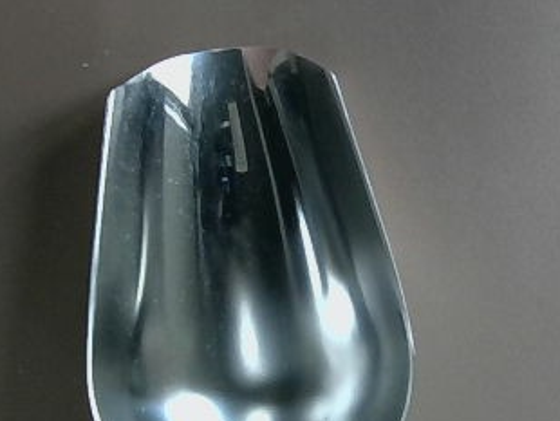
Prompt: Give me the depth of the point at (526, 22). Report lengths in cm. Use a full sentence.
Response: The z-distance from the camera to the point at (526, 22) is 28 cm.

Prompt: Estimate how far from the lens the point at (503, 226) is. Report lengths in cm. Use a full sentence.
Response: The point at (503, 226) appears at a camera distance of 28 cm.

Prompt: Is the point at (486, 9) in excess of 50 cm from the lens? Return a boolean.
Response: false

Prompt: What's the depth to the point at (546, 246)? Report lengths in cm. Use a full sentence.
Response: The estimated depth of the point at (546, 246) from the camera is 29 cm.

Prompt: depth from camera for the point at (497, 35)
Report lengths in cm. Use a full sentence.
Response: The point at (497, 35) has a depth from the camera of 28 cm.

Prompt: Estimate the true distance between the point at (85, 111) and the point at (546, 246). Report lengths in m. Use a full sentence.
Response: The point at (546, 246) lies at a distance from the point at (85, 111) of about 0.16 m.

